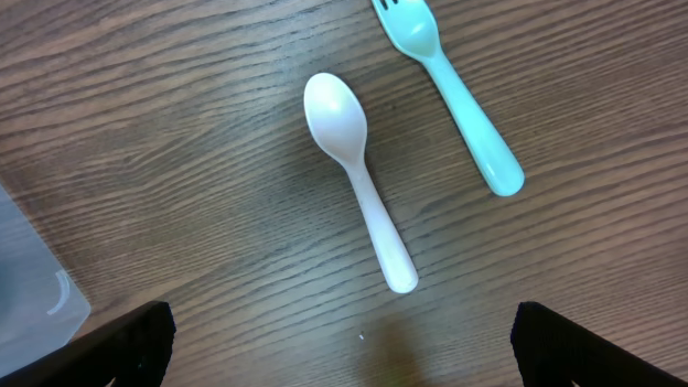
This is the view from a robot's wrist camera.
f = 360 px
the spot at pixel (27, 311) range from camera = 0.26 m.
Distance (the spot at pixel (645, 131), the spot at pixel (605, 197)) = 0.05 m.
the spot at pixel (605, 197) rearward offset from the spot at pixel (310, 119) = 0.04 m.
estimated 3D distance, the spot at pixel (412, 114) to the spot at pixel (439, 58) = 0.03 m.
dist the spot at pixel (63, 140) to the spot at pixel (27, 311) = 0.14 m.
